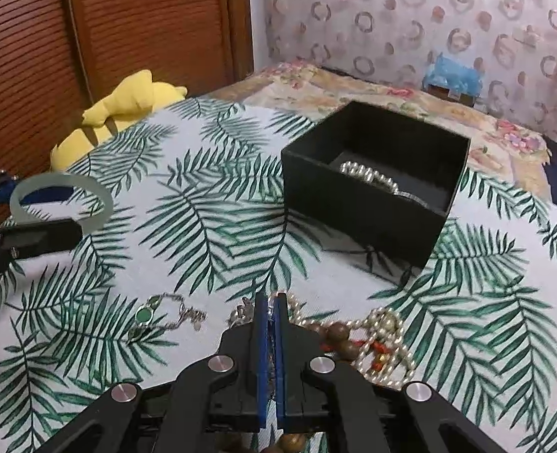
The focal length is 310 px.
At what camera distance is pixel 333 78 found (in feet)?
4.306

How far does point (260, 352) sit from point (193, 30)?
4.293ft

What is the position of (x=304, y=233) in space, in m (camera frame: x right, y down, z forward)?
(0.021, 0.005, 0.243)

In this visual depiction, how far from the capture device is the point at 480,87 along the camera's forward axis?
1485 mm

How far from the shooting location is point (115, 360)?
0.557 ft

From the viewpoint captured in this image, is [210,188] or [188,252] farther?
[210,188]

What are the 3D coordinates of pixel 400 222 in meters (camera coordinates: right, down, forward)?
(0.082, -0.003, 0.196)

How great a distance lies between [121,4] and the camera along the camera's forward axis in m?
0.718

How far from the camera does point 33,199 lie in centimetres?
16.9

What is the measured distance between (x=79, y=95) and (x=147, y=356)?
0.965m

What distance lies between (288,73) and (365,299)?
4.455 feet

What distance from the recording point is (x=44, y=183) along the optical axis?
0.551 ft

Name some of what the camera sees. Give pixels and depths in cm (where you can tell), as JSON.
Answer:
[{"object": "black open box", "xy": [372, 199], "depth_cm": 20.0}, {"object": "small green-pendant necklace", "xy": [151, 315]}]

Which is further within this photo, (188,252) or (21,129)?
(21,129)

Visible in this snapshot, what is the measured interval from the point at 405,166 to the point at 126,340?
292mm

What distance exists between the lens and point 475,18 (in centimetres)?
125.6

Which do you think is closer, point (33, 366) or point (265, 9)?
point (33, 366)

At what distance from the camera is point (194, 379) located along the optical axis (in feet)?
0.230
